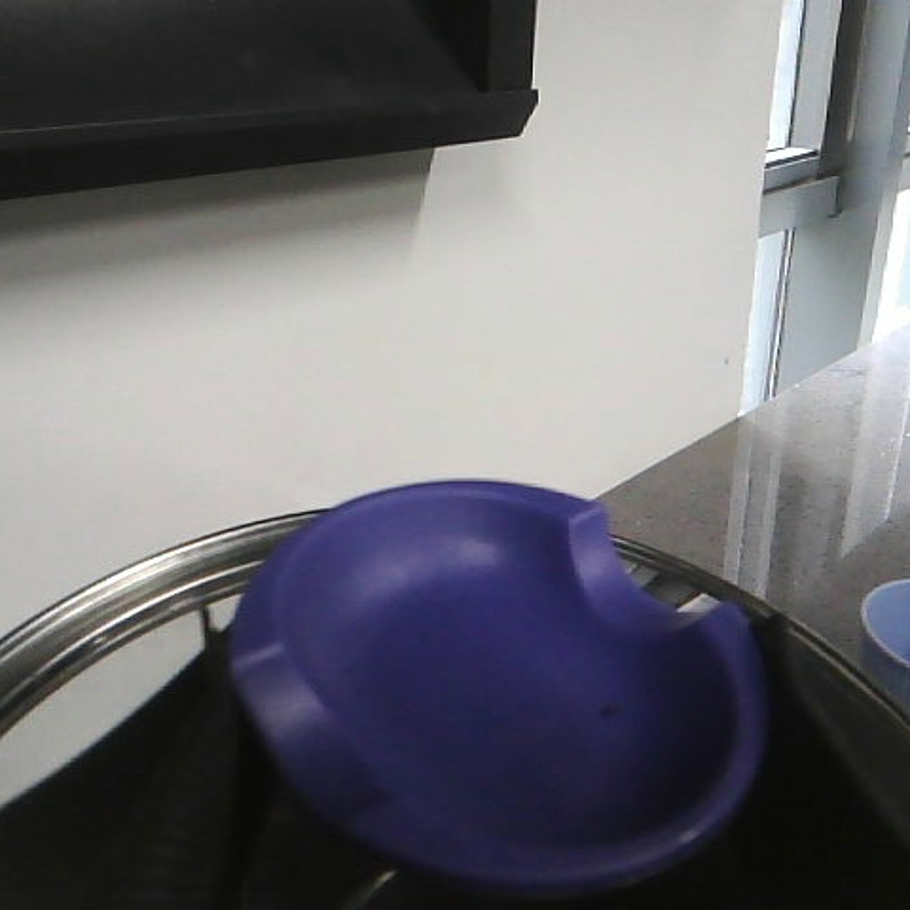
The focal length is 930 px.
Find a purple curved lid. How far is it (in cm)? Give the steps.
Position in the image: (463, 683)
Opposite edges: (292, 537), (702, 839)
Span in the image = √((702 − 292)² + (839 − 537)²) = 509 px
Real span ≈ 5.4 cm
Depth = focal length × real span / span in the image = 930 × 5.4 / 509 = 9.9 cm
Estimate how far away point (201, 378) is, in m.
0.454
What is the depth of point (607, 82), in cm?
60.6
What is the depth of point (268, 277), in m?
0.464
